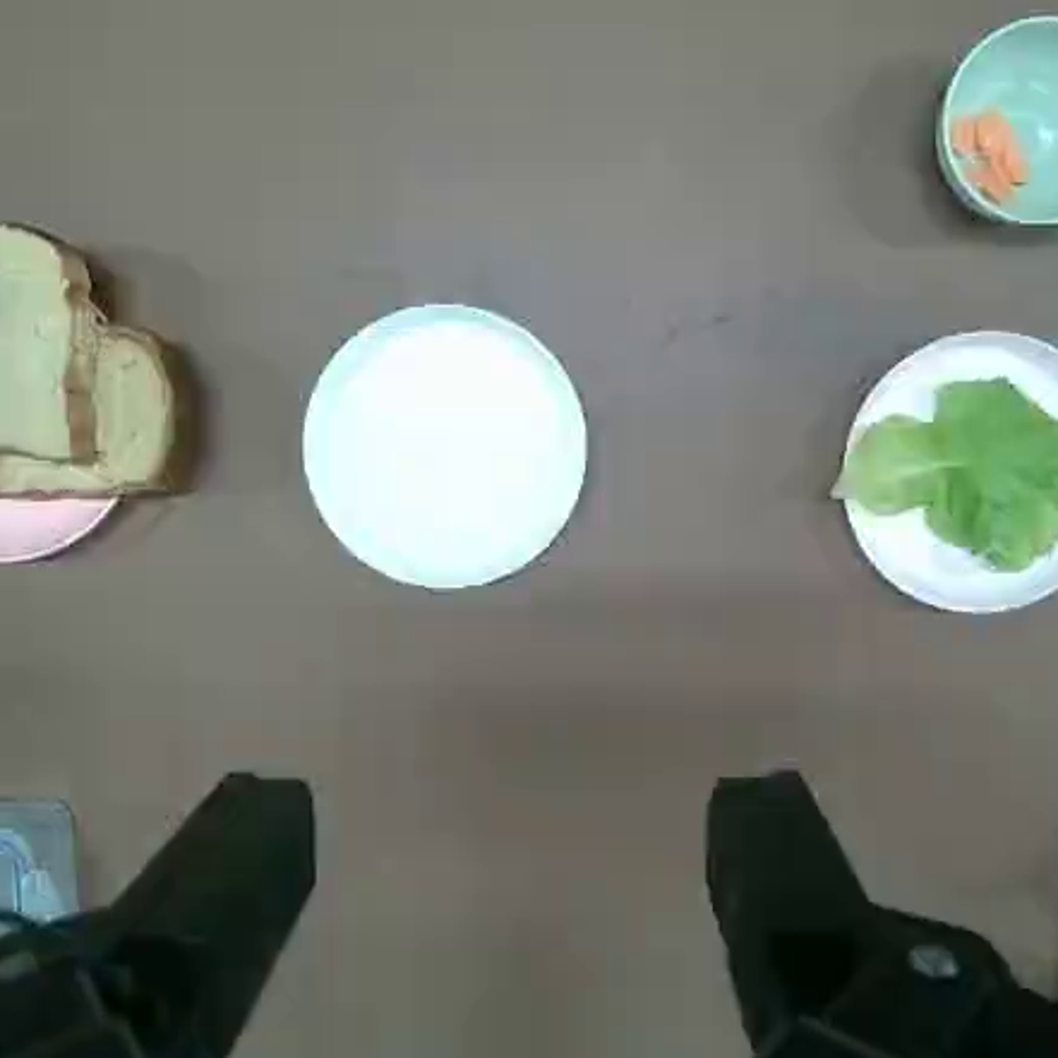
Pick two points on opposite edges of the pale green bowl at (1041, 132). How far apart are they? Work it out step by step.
Real span ≈ 12.2 cm
Edges: (1041, 17), (1041, 224)
Span in the image = 224 − 17 = 207 px
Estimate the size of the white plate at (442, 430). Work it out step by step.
Real span ≈ 18.5 cm
Edges: (445, 305), (445, 588)
Span in the image = 588 − 305 = 283 px
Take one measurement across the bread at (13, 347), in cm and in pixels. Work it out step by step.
Real span ≈ 13.6 cm
Edges: (7, 452), (20, 231)
Span in the image = √((20 − 7)² + (452 − 231)²) = 221 px
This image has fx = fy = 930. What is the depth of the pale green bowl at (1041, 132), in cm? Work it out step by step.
Distance from the camera = focal length × real span / span in the image = 930 × 12.2 / 207 = 54.8 cm
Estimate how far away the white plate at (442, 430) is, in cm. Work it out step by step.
Distance from the camera = focal length × real span / span in the image = 930 × 18.5 / 283 = 60.8 cm
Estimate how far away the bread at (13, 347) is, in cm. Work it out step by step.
Distance from the camera = focal length × real span / span in the image = 930 × 13.6 / 221 = 57.2 cm
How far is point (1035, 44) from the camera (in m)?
0.567
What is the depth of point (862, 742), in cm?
63.9
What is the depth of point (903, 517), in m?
0.617
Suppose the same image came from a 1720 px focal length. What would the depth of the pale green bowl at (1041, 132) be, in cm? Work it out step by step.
Distance from the camera = focal length × real span / span in the image = 1720 × 12.2 / 207 = 101.4 cm
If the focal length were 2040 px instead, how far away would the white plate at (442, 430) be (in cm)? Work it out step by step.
Distance from the camera = focal length × real span / span in the image = 2040 × 18.5 / 283 = 133.4 cm
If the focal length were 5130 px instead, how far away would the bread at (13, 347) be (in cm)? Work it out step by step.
Distance from the camera = focal length × real span / span in the image = 5130 × 13.6 / 221 = 315.7 cm
